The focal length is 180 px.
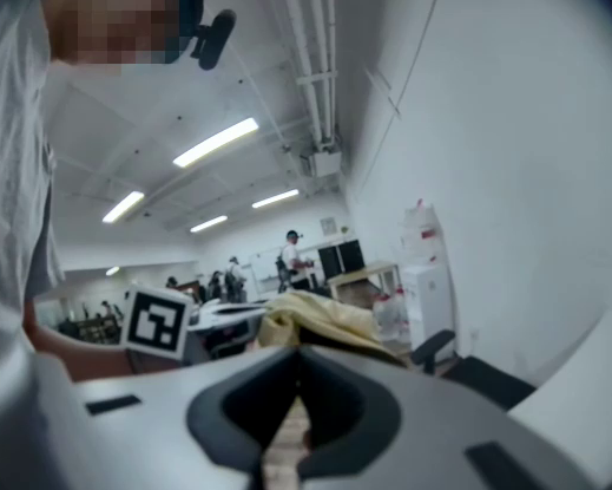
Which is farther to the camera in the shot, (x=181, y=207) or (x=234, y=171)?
(x=181, y=207)

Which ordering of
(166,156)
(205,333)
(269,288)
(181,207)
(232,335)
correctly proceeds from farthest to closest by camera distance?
(269,288) > (181,207) > (166,156) > (232,335) > (205,333)

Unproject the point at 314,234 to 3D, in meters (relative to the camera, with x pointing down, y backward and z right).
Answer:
(-0.330, -5.474, 0.256)

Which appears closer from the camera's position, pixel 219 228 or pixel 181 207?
pixel 181 207

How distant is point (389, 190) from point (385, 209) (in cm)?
37.1

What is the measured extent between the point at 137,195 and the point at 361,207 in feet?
13.32

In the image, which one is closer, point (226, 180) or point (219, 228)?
point (226, 180)

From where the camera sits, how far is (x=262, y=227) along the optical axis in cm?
558.4

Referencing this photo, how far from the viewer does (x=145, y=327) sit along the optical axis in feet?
0.42

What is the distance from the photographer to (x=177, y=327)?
5.68 inches

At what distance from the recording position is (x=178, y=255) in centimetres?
481.6

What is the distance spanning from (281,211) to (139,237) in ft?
13.79

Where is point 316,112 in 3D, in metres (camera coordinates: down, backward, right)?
(-1.538, -1.840, 0.132)

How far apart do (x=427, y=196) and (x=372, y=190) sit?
145.2 cm

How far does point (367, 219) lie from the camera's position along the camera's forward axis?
3.36 m

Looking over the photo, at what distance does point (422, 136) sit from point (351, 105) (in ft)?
5.24

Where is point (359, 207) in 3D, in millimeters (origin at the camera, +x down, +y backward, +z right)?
(-820, -3763, 1142)

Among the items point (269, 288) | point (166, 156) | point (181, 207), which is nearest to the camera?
point (166, 156)

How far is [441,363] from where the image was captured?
1103mm

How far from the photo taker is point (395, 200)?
188.7cm

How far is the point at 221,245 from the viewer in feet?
18.38

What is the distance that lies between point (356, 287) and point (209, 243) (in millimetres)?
4921

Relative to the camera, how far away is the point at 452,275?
3.703ft
